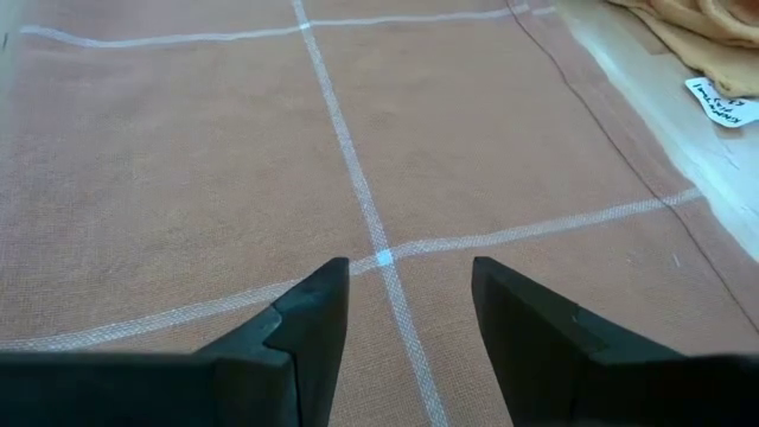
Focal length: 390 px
What's the straight-line gap from fingertip to the cloth located at (407,136)?
[1] 12.9 centimeters [2] 27.5 centimeters [3] 58.6 centimeters
[1] 12.9 centimeters
